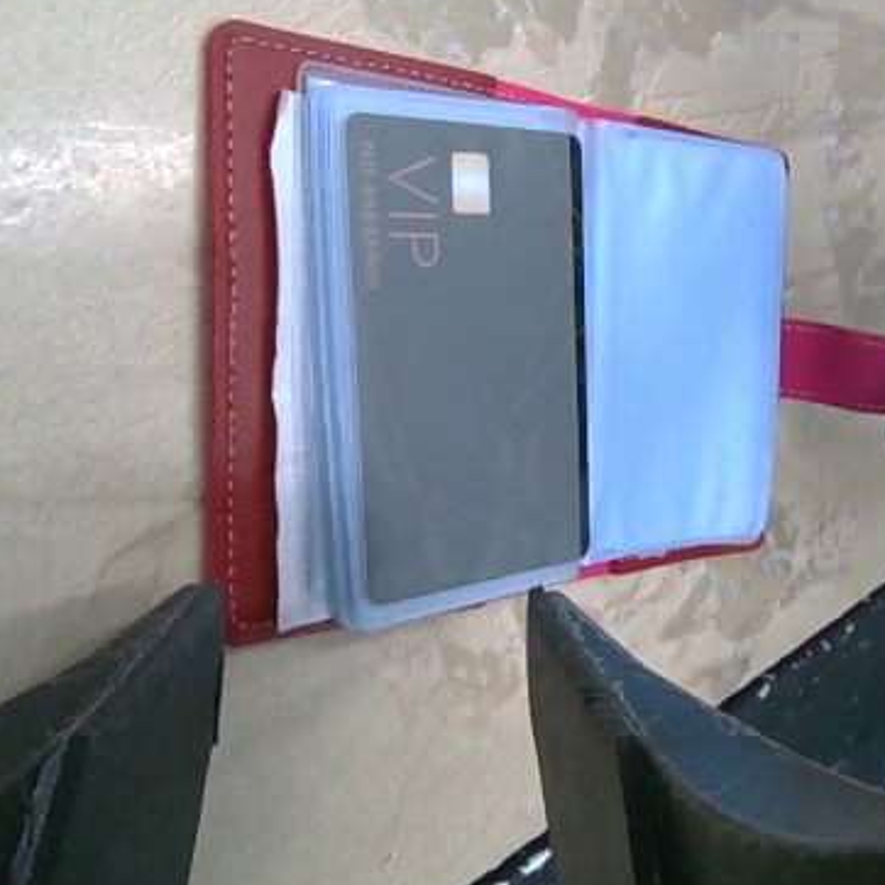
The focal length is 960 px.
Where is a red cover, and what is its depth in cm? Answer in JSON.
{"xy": [839, 367], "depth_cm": 23.2}
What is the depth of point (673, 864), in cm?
6.6
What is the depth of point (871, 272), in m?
0.289
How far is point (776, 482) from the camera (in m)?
0.268
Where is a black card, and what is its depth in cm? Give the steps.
Pixel: (465, 211)
Edge pixels: (461, 123), (482, 579)
Apparent span = sqrt((482 - 461)^2 + (579 - 123)^2) = 456 px
True span ≈ 8.4 cm
Depth = focal length * true span / apparent span = 960 * 8.4 / 456 = 17.7 cm
